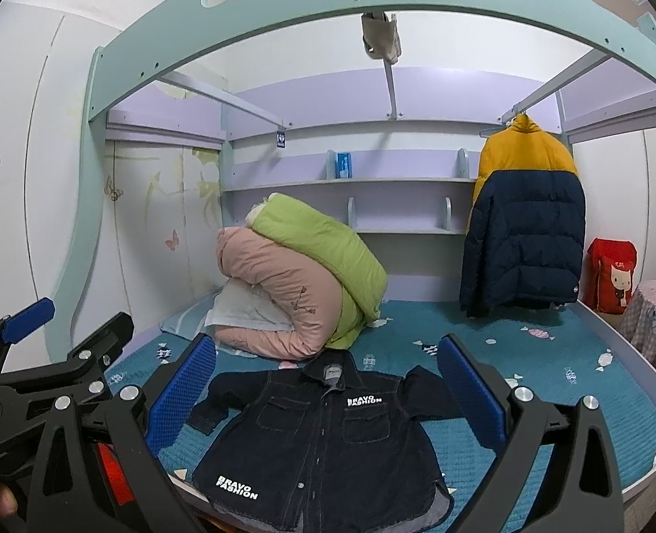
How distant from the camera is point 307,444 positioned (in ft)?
1.859

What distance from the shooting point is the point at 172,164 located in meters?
1.070

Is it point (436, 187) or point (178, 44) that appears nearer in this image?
point (178, 44)

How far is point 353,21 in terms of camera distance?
105.7 cm

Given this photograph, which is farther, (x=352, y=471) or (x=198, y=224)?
(x=198, y=224)

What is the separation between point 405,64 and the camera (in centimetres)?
107.6

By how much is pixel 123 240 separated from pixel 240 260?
0.495 metres

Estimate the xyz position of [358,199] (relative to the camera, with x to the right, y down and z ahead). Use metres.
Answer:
(0.147, -0.322, 1.308)

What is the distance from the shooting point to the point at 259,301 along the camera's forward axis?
38.88 inches

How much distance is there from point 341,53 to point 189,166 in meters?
0.983

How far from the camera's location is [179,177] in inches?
44.48

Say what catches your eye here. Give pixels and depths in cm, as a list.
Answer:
- teal quilted bedspread (548, 369): 67.5 cm

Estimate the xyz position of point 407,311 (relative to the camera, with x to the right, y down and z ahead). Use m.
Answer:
(0.385, 0.218, 1.294)

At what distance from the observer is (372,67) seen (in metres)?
1.122

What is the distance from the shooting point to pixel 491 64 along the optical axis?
94.0cm

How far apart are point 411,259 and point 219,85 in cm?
147.5

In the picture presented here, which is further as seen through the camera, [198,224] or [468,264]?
[198,224]

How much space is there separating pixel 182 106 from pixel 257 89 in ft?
1.548
